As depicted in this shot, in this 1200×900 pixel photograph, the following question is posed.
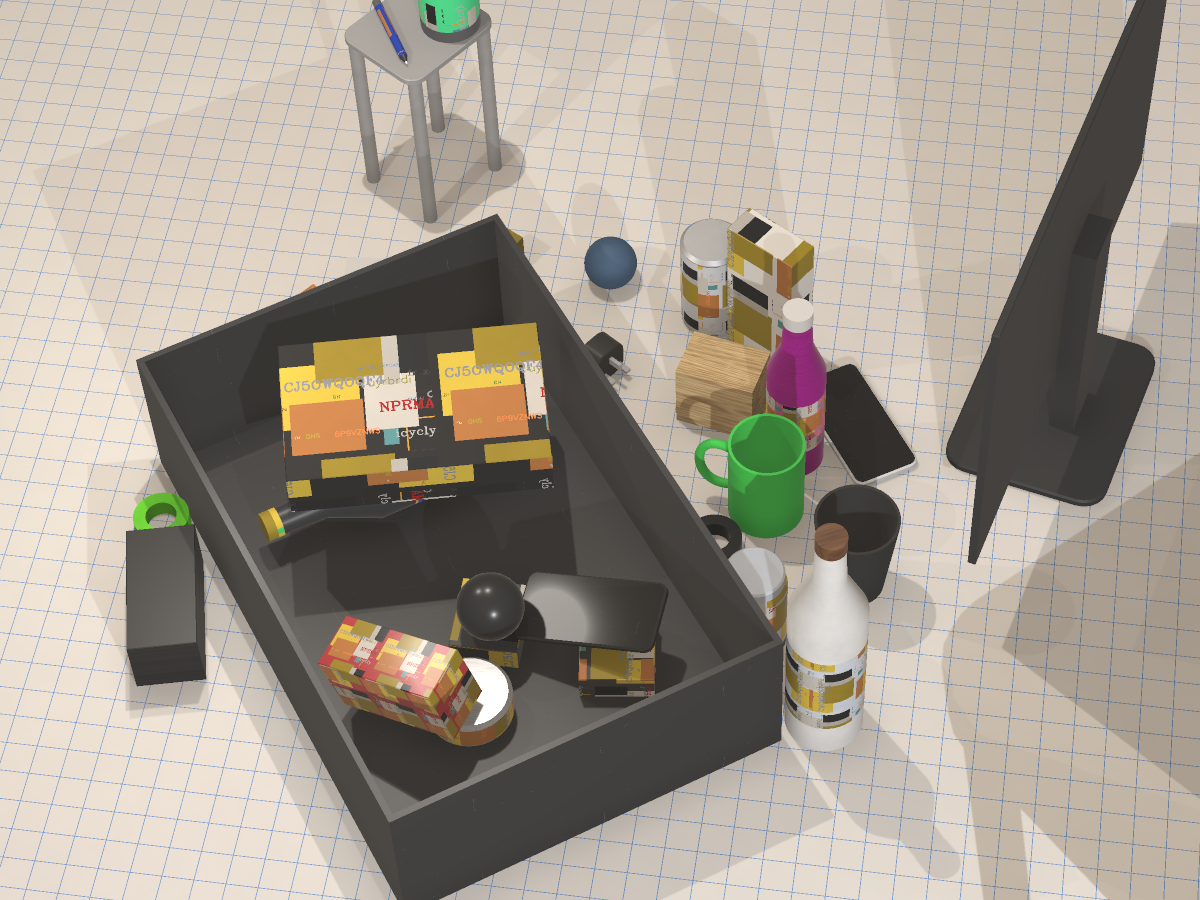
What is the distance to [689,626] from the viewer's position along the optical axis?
3.04 metres

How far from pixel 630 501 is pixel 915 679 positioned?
340mm

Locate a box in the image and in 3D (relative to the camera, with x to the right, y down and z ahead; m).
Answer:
(165, 605), at (-0.424, 0.152, 2.996)

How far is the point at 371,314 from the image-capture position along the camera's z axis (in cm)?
316.2

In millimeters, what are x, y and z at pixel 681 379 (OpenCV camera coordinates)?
(83, -72, 3139)

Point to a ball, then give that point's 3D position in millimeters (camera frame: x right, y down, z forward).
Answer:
(490, 606), at (-105, 150, 2951)

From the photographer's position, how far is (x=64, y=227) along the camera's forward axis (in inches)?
133.36

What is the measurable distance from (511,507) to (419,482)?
0.16 meters

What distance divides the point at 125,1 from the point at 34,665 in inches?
36.49

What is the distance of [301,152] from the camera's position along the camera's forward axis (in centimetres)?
344.3

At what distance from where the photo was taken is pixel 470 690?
292.1 centimetres

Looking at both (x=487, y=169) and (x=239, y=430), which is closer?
(x=239, y=430)

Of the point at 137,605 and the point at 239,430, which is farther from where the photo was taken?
the point at 239,430

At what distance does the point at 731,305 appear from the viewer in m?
3.20

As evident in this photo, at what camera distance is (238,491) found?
3.16 m

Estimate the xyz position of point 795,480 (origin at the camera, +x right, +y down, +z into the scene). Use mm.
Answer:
(194, 30, 3043)

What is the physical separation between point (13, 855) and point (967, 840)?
2.956 ft

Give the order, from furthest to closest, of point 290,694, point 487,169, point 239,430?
point 487,169
point 239,430
point 290,694

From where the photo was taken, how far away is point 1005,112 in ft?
11.29
